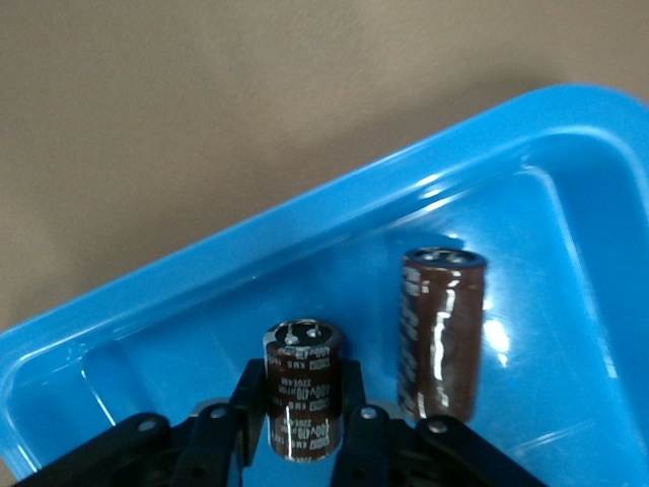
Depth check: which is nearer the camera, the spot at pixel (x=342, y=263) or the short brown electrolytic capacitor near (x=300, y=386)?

The short brown electrolytic capacitor near (x=300, y=386) is nearer the lens.

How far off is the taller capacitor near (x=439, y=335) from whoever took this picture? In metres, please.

Close to 0.13m.

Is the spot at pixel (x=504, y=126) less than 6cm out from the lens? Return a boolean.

False

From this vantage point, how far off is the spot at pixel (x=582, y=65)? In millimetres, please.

Its depth is about 138mm.

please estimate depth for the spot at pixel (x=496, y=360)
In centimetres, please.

Estimated at 16cm.

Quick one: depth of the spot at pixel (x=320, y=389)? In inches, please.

About 5in.

